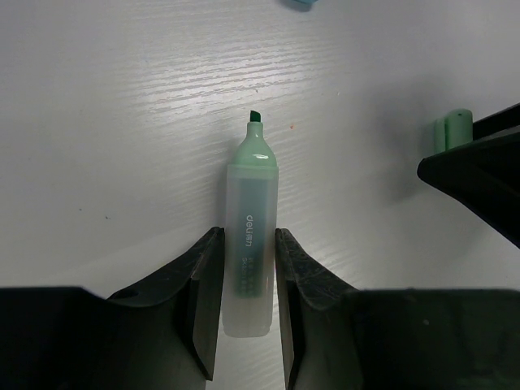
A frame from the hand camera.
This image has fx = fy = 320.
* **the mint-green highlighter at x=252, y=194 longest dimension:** 10.4 centimetres.
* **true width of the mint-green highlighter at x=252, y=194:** 2.3 centimetres.
